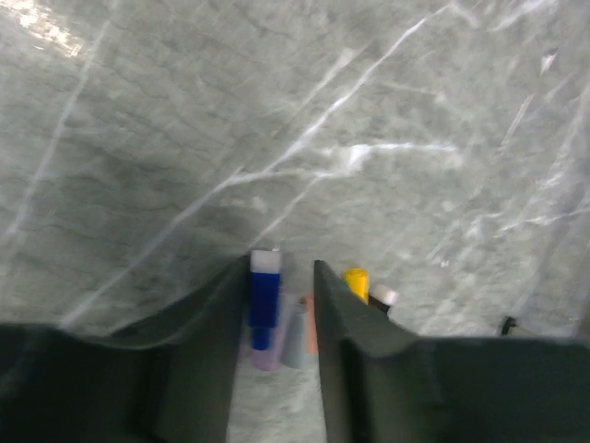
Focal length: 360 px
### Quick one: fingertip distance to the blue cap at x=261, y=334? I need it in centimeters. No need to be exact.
3 cm

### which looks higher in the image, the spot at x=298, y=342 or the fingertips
the fingertips

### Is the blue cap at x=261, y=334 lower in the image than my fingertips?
yes

